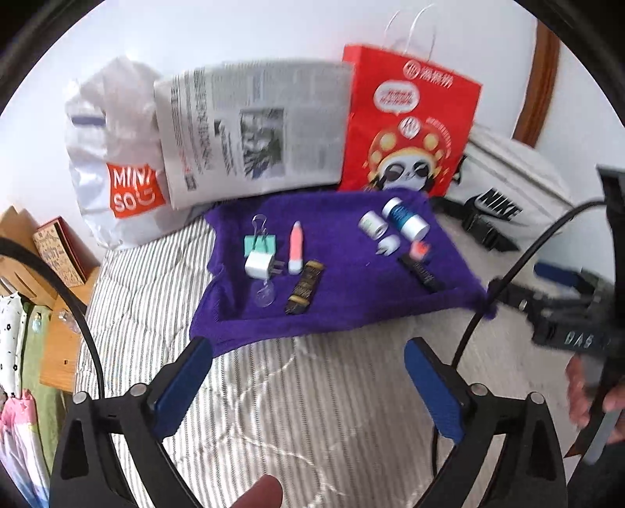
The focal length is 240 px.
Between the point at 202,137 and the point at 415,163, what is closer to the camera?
the point at 202,137

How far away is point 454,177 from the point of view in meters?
0.39

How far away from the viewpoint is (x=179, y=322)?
0.26 metres

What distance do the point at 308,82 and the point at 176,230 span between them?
30.8 cm

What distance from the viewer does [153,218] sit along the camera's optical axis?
29.1cm

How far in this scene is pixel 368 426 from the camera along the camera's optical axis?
0.652 feet

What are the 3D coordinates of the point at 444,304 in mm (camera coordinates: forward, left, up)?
(267, -172, -43)

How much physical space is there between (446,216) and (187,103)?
48.5 cm

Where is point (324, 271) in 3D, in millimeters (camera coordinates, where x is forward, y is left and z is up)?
(311, -22, -1)

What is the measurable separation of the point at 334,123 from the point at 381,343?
11.86 inches

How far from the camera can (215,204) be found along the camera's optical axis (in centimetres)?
37.6

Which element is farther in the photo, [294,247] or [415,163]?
[415,163]

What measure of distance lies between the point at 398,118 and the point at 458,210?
0.23 meters

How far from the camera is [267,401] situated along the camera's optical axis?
214mm

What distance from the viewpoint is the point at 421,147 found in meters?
0.33

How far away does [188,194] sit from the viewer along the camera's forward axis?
24.2cm

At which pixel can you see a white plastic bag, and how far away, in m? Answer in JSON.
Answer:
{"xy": [117, 172], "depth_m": 0.222}

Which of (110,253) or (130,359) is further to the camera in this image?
(110,253)
